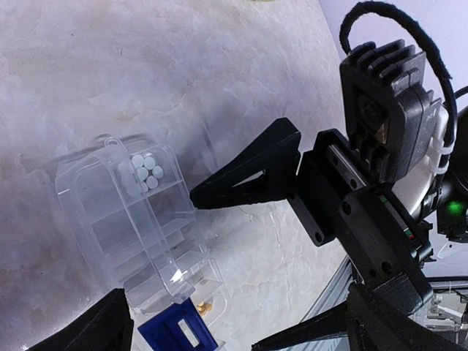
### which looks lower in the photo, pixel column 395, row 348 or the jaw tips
In the photo, pixel column 395, row 348 appears lower than the jaw tips.

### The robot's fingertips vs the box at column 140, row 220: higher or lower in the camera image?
In the camera image, the robot's fingertips appear lower than the box at column 140, row 220.

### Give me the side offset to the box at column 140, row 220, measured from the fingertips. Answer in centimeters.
Just about 5.9 cm left.

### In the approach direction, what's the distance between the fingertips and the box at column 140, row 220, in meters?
Roughly 0.061 m.

